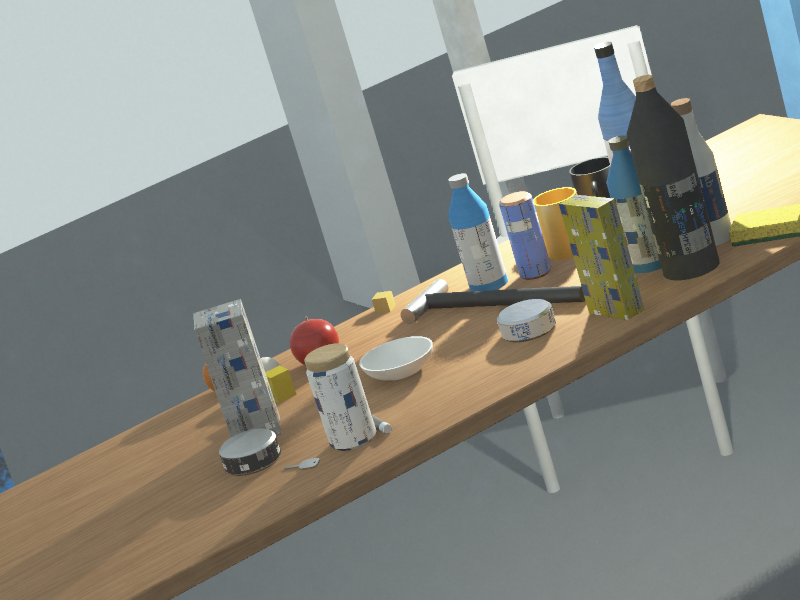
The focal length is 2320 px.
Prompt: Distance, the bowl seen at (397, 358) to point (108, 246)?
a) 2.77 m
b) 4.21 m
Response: b

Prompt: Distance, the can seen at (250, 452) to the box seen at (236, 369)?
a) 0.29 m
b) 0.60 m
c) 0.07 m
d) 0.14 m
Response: d

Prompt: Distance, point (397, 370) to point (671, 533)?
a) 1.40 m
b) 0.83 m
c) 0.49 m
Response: a

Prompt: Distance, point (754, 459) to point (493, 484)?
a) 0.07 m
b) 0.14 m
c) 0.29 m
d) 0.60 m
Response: d

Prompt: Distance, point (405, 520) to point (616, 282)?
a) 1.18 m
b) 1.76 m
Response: b

